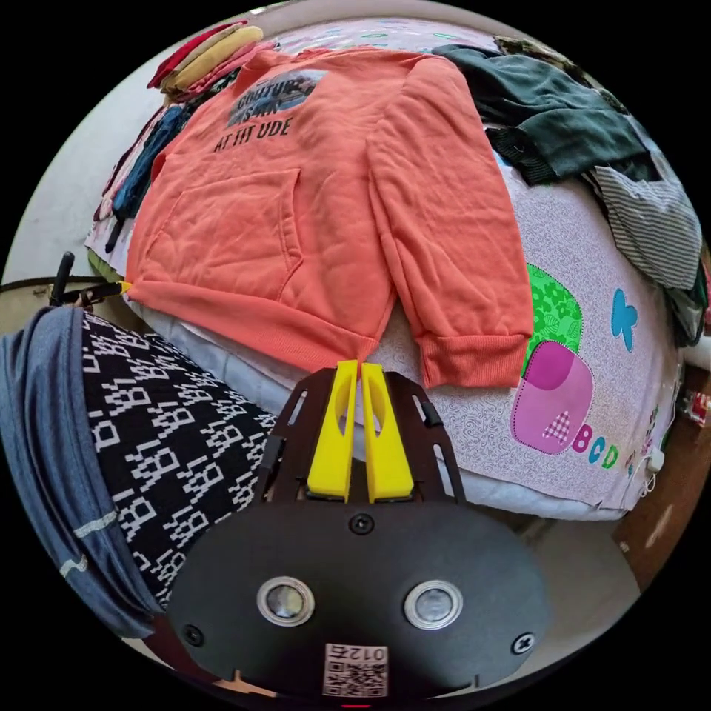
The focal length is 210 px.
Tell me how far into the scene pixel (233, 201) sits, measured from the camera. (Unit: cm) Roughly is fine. 25
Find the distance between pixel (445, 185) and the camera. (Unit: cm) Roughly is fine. 20
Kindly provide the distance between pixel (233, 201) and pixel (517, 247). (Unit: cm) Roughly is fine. 43
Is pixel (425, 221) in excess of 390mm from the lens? No.
